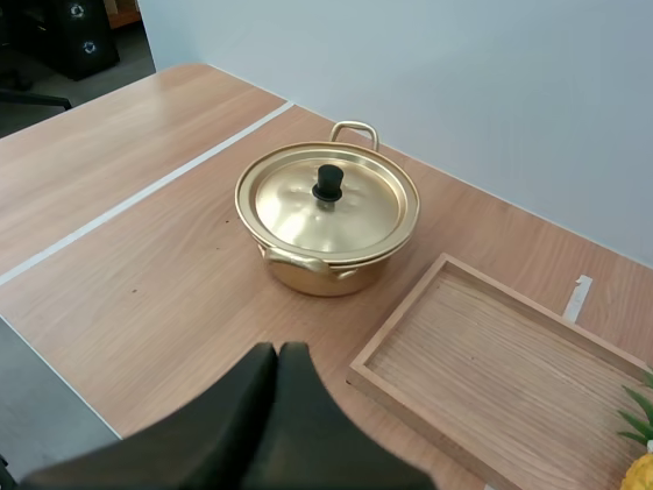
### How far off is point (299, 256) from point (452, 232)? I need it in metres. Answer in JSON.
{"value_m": 0.225}

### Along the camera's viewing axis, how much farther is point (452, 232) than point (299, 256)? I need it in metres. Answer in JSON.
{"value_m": 0.156}

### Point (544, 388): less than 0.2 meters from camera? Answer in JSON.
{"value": false}

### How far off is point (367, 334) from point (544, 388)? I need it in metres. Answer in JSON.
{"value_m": 0.152}

